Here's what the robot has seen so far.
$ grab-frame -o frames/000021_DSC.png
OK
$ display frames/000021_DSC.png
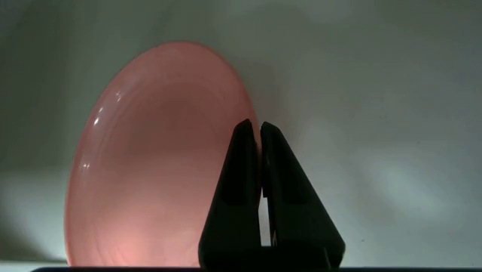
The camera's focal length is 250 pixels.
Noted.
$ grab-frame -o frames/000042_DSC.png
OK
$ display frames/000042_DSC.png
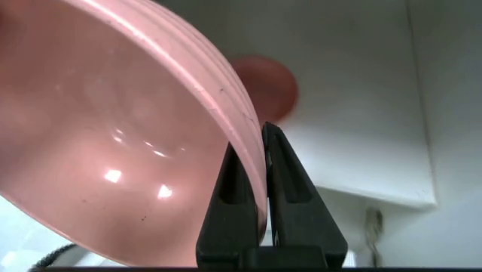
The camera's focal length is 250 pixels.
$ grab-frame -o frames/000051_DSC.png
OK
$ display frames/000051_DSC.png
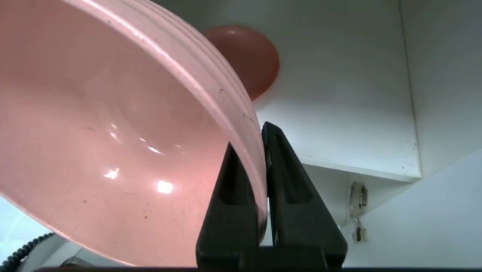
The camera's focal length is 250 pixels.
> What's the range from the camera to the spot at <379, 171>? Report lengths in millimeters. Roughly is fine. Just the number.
270
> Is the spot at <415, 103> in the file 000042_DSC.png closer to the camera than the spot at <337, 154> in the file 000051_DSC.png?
No.
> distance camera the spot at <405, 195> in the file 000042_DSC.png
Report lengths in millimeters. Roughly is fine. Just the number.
274
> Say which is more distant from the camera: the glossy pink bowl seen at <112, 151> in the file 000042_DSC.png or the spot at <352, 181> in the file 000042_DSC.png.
spot at <352, 181> in the file 000042_DSC.png
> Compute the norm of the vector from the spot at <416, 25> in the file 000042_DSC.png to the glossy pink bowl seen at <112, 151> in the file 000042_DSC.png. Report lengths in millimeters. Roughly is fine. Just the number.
482
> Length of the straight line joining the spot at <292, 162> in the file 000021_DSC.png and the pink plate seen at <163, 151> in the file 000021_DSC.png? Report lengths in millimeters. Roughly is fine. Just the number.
101
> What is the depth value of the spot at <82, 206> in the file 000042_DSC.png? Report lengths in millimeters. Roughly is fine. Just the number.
148
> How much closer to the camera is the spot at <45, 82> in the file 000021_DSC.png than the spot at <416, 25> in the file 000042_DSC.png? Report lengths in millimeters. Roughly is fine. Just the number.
70
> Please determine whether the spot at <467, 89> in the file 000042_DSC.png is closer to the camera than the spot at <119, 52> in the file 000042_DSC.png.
No.
